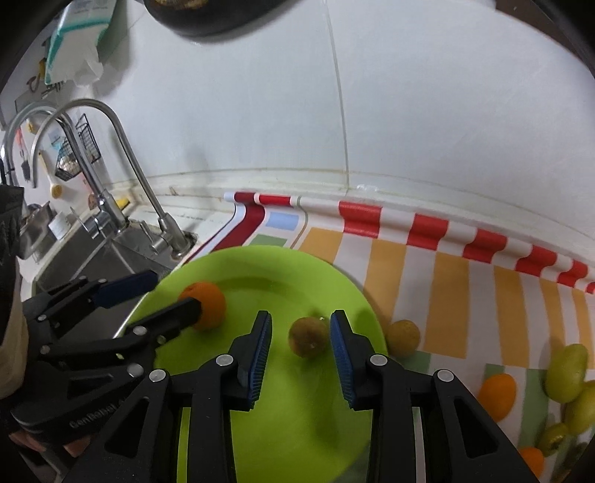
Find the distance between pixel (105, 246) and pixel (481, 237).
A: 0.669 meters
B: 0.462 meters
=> A
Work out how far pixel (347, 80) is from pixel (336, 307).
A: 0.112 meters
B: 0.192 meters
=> B
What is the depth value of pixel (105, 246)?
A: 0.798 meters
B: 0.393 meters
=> B
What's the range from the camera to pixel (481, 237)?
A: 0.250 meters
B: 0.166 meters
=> B
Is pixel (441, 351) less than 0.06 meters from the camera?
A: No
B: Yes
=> A
